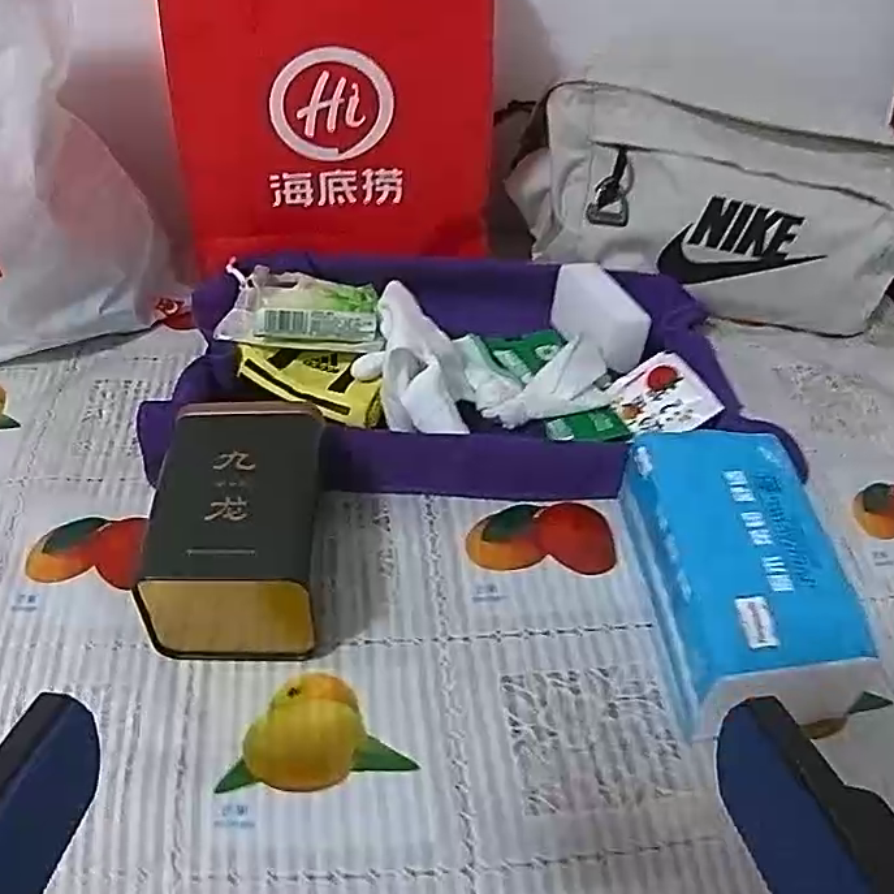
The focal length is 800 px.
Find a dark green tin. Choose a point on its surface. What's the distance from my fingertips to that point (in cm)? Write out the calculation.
Where the fingertips would meet: pixel (406, 690), depth: about 13.1 cm
Dark green tin: pixel (241, 528), depth: about 35.2 cm
Ahead = object depth - fingertip depth = 35.2 - 13.1 = 22.1 cm
Right of the fingertips: about -7.4 cm
Down from the fingertips: about -1.4 cm
Distance = sqrt(ahead^2 + right^2 + down^2) = sqrt(22.1^2 + (-7.4)^2 + (-1.4)^2) = 23.3 cm
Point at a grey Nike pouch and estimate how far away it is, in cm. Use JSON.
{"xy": [735, 216], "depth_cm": 55.3}
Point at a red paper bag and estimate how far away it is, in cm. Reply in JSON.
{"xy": [332, 99], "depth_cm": 50.4}
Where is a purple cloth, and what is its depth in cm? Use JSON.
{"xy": [501, 470], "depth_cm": 44.4}
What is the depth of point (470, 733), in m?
0.348
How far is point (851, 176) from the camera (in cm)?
54.6
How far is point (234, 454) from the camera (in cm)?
38.7
